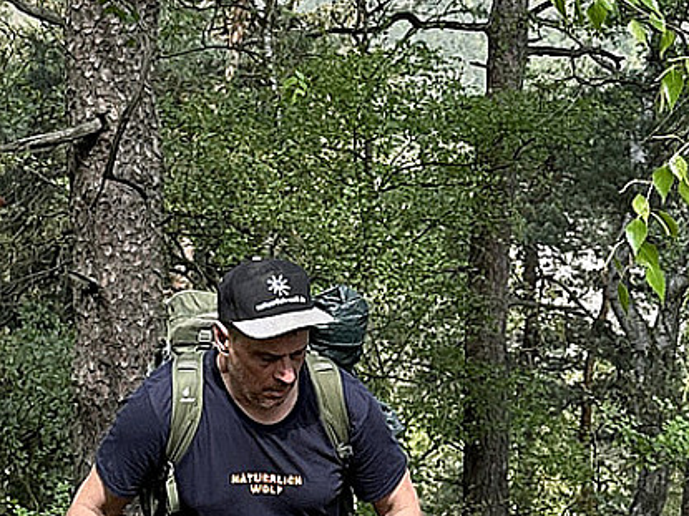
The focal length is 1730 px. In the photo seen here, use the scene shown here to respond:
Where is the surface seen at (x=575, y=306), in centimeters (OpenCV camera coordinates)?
(245, 52, 1838)

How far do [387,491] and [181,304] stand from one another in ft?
2.95

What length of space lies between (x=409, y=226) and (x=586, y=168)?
3.11m

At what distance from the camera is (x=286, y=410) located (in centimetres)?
489

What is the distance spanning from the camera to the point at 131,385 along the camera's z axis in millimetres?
9141

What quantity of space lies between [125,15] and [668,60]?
5.85 m

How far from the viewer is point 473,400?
15282 millimetres

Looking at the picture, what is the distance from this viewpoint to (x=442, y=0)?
15.6 m

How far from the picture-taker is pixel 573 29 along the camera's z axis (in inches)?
526

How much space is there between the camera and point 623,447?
1554 centimetres

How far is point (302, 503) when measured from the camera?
191 inches

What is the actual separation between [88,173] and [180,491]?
15.3 ft

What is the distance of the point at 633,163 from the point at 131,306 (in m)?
8.16

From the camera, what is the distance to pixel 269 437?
4864 millimetres

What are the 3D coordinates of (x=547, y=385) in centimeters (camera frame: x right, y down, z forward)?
(193, 122, 1644)

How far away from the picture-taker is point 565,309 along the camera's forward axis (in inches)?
719

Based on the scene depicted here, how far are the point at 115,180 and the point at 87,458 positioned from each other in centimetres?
153

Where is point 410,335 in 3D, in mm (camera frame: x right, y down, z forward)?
(583, 687, 15147)
